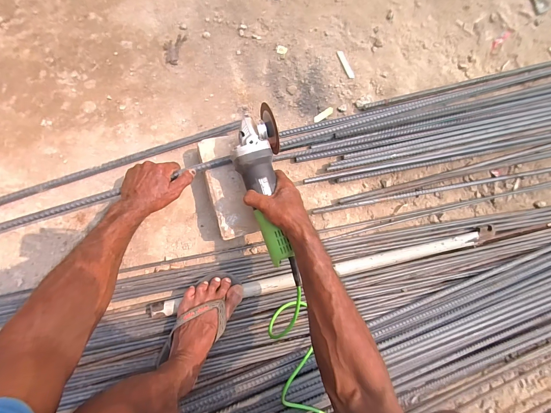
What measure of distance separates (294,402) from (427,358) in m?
0.355

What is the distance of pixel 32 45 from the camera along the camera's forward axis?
1.977 feet

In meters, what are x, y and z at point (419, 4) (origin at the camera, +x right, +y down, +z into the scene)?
(0.370, -0.521, 0.694)

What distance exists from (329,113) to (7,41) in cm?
74.6

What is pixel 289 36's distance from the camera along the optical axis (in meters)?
0.654

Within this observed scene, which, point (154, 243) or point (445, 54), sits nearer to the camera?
point (154, 243)

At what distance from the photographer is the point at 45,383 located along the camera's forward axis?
232 mm

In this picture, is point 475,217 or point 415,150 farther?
point 475,217

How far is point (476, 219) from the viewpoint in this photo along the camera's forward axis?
29.71 inches

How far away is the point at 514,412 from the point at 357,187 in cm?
80.7

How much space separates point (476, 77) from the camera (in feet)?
2.344

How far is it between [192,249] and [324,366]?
0.369 meters

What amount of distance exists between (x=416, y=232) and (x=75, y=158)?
836mm

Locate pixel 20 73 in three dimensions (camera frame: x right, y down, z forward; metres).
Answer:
(-0.562, -0.293, 0.593)

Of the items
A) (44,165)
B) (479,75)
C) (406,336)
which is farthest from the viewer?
(479,75)

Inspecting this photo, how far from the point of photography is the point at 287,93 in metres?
0.664

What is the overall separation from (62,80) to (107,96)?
0.105 meters

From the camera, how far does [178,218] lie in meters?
0.600

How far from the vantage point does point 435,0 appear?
0.703 metres

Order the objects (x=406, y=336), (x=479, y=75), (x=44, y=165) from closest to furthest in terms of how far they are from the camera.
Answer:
(x=44, y=165)
(x=406, y=336)
(x=479, y=75)

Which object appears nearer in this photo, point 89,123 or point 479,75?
point 89,123

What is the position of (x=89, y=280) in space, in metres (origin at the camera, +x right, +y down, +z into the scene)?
(-0.227, 0.091, 0.329)

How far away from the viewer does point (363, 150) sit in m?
0.674
